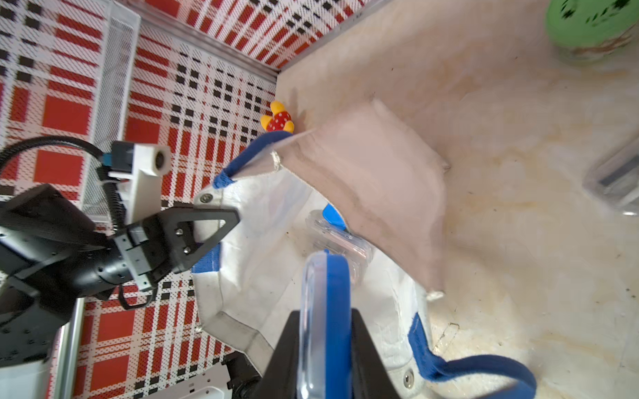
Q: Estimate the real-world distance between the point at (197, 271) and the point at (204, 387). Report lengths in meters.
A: Around 0.288 meters.
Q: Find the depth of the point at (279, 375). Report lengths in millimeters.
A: 65 millimeters.
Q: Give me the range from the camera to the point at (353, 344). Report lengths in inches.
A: The depth is 3.1 inches.
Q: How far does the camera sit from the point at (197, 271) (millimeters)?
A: Around 276 millimeters.
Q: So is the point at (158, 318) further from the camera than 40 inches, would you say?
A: No
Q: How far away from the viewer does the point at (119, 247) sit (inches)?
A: Somewhere near 8.7 inches.
